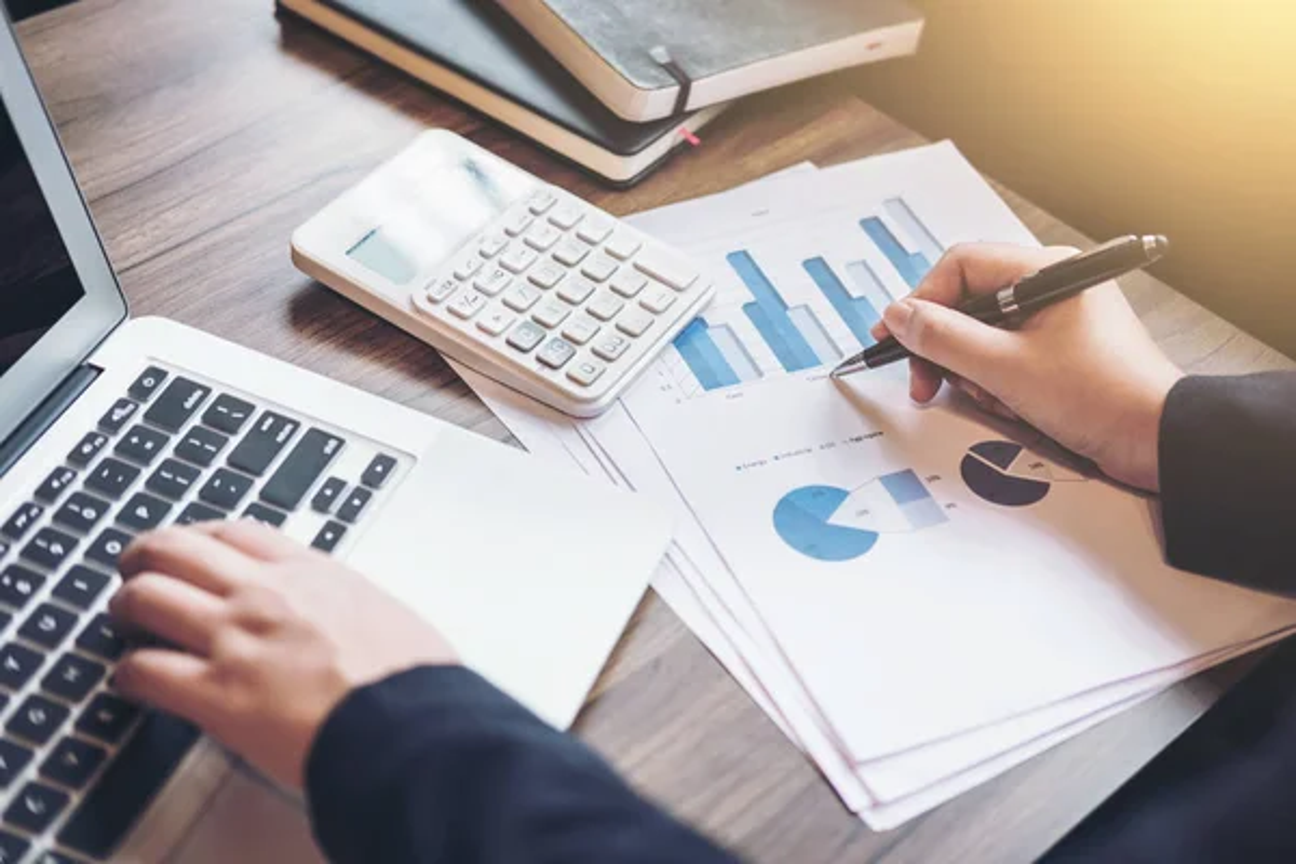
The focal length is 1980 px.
Query: Could you tell me how long the black pen at x=1035, y=292 is in the real world in m?
Result: Probably 0.127 m.
Query: Ignore everything else; how wide is the black pen at x=1035, y=292 in m?
Result: Approximately 0.011 m.
